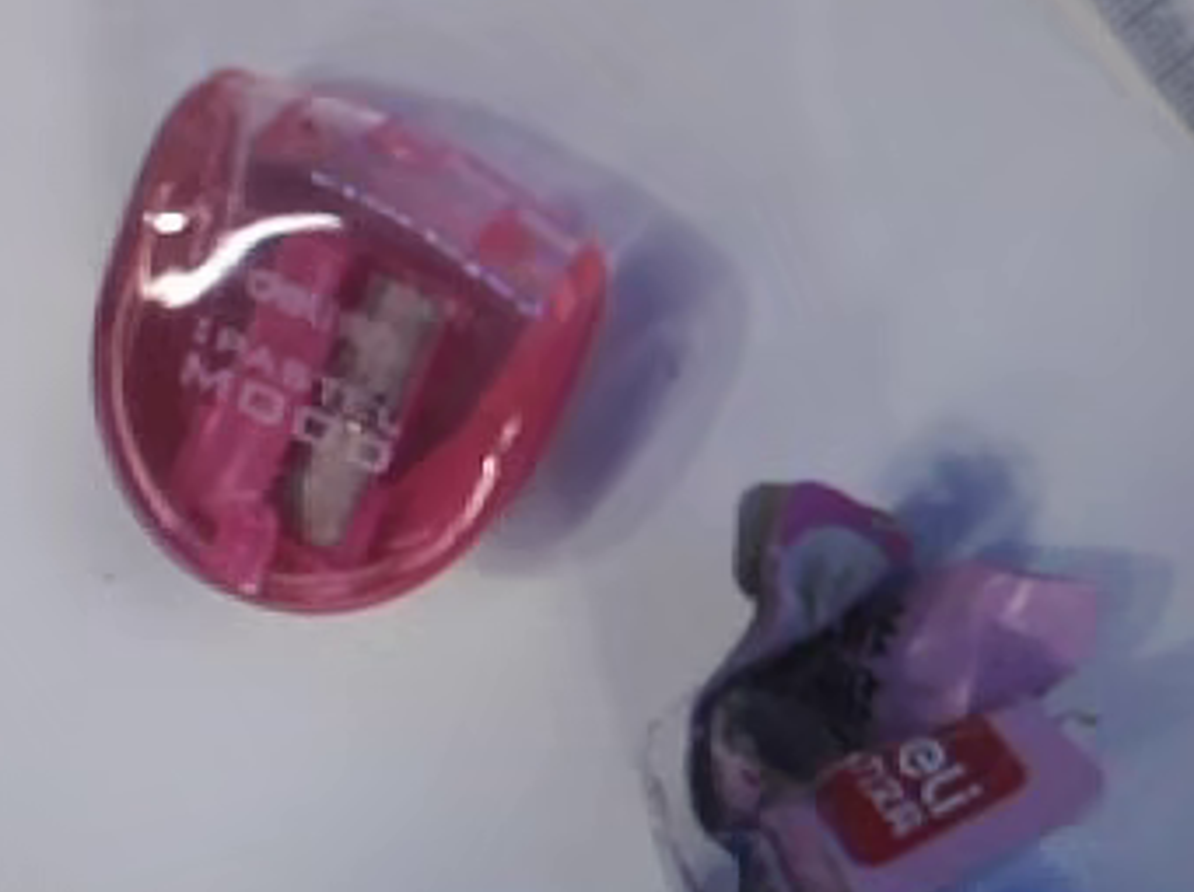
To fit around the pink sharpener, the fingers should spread 38 millimeters.
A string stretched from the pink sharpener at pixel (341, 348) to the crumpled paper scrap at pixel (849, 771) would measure 53 millimeters.
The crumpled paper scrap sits 135 millimeters from the camera.
